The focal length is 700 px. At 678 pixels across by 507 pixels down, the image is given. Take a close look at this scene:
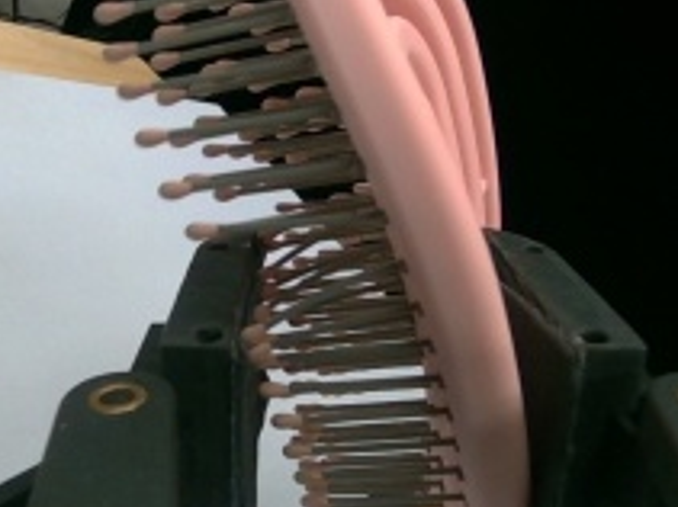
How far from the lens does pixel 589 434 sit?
0.078 m

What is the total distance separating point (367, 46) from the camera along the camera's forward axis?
2.88 inches

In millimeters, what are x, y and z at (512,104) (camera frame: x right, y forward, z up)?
(277, 1138, 241)

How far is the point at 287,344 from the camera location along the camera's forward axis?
0.091m

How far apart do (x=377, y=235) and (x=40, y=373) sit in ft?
0.670

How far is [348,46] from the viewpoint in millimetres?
73

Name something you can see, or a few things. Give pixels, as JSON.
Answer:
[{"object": "brush", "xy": [400, 261]}, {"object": "bristles", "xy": [258, 165]}]

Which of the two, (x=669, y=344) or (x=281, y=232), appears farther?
(x=669, y=344)

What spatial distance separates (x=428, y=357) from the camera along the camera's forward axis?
8.3 centimetres

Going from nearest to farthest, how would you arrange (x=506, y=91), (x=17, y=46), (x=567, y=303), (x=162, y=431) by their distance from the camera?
(x=162, y=431), (x=567, y=303), (x=17, y=46), (x=506, y=91)

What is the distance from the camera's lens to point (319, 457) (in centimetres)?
9.4

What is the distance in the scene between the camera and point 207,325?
0.080 m

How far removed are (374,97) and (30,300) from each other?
24.4 centimetres

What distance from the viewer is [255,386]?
0.085 metres

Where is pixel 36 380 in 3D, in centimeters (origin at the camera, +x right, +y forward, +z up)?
(-11.1, 24.9, -4.7)

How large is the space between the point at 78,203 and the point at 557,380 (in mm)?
313

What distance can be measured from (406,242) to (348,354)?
0.022m

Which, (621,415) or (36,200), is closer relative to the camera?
(621,415)
